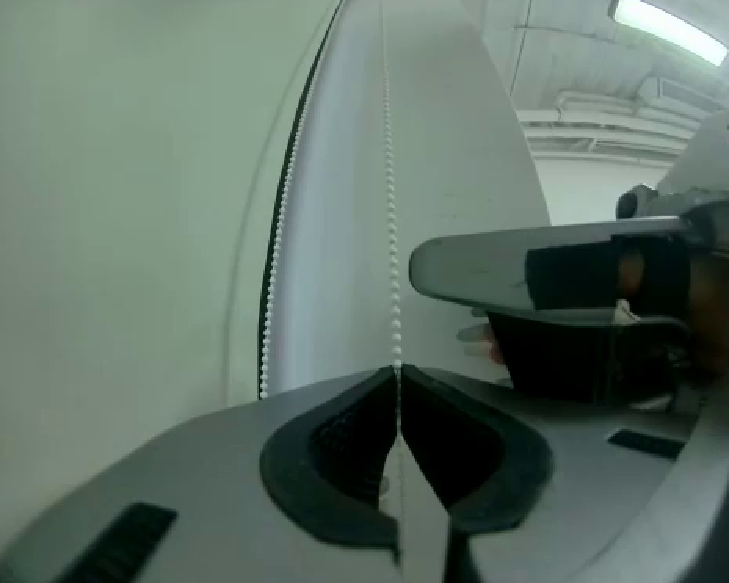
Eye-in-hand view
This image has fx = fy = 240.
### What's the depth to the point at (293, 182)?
20.5 cm, roughly.

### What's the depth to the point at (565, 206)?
136.7 cm, roughly.

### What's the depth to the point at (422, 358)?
15.3 cm, roughly.

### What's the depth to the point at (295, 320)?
19.0 cm, roughly.

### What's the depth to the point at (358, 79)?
21.6 cm, roughly.

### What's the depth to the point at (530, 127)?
117.8 cm, roughly.

